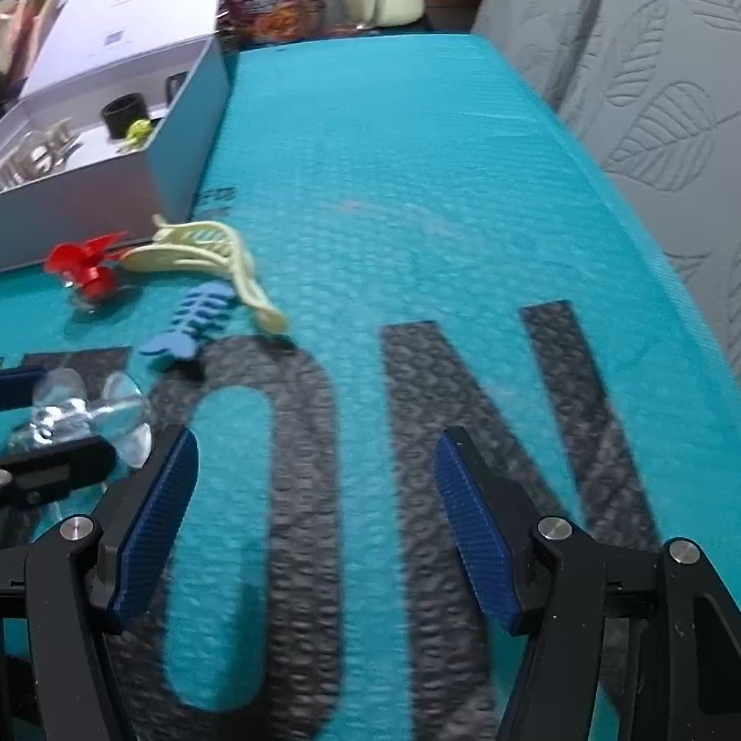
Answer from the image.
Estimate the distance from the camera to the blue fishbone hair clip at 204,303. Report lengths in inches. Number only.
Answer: 8.4
